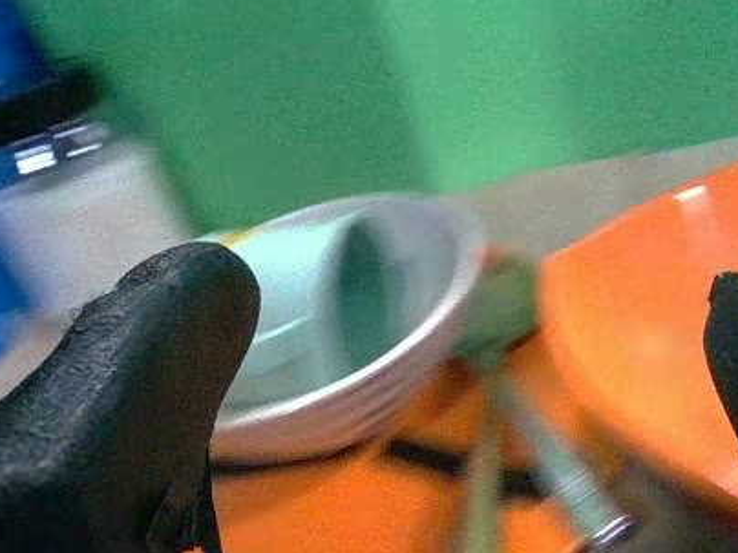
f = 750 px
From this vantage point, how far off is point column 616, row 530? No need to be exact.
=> 23 centimeters
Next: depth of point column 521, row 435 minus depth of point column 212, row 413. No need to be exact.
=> 18 centimeters
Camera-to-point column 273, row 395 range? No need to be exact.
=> 26 centimeters
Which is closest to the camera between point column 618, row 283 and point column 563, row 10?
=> point column 618, row 283
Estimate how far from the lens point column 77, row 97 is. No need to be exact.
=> 44 centimeters
